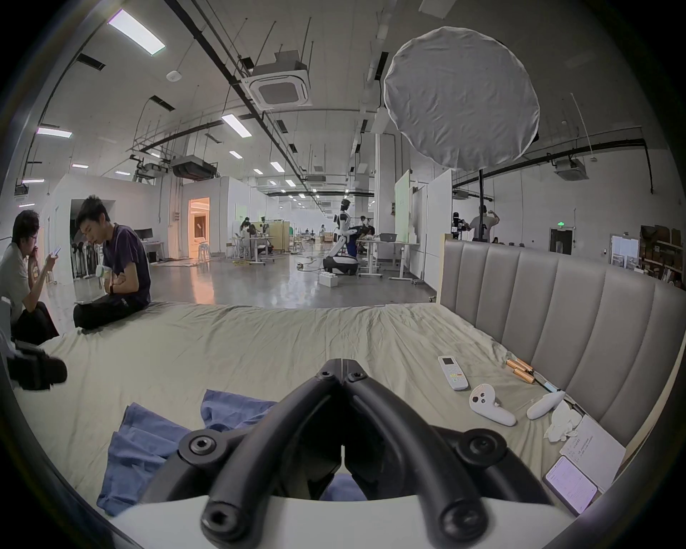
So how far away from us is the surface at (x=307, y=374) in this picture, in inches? I'd say 19.3 inches.
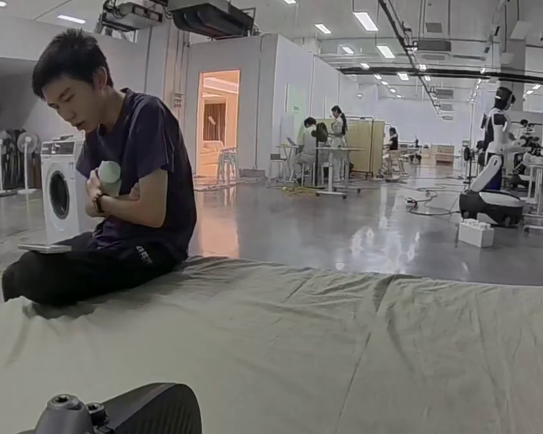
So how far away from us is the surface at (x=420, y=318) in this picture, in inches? I'd say 27.5 inches.
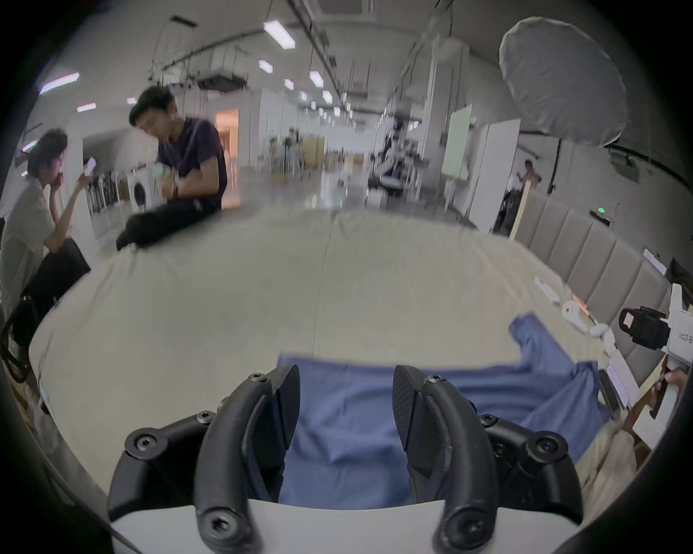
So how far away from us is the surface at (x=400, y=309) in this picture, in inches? I'd say 15.8 inches.
